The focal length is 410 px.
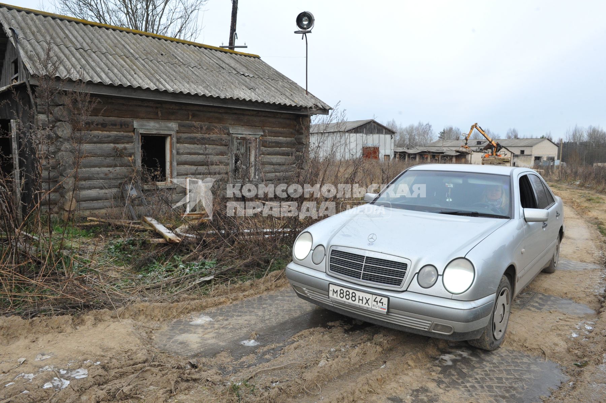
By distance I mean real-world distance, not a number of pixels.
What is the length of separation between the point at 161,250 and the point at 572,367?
5.05 metres

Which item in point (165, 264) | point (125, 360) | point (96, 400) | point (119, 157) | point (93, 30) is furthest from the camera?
point (93, 30)

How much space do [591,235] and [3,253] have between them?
1071 centimetres

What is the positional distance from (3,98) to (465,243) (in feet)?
34.7

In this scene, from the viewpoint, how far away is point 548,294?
204 inches

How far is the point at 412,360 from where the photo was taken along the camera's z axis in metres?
3.41

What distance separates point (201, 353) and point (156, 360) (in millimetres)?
377

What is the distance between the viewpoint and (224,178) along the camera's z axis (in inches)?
313

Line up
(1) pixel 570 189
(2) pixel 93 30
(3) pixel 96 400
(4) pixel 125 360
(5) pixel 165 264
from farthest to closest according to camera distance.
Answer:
(1) pixel 570 189
(2) pixel 93 30
(5) pixel 165 264
(4) pixel 125 360
(3) pixel 96 400

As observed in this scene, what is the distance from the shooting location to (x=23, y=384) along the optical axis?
2.82m

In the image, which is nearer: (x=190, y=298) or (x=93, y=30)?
(x=190, y=298)

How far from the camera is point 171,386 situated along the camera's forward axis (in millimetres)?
2878

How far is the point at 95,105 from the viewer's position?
814 centimetres

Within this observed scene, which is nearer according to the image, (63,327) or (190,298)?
(63,327)

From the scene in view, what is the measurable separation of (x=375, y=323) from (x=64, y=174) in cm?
720

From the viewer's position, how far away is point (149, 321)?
162 inches

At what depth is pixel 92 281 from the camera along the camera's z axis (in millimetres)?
4573

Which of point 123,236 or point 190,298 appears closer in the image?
point 190,298

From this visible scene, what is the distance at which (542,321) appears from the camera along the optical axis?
14.0 ft

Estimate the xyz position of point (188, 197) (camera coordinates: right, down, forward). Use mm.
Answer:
(-2696, -103, 9543)

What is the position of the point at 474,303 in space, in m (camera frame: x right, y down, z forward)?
(1.30, 0.77, 3.12)

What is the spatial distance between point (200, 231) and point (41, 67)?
2.96 m

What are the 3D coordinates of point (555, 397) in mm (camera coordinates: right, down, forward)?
(1812, 1402, 2966)
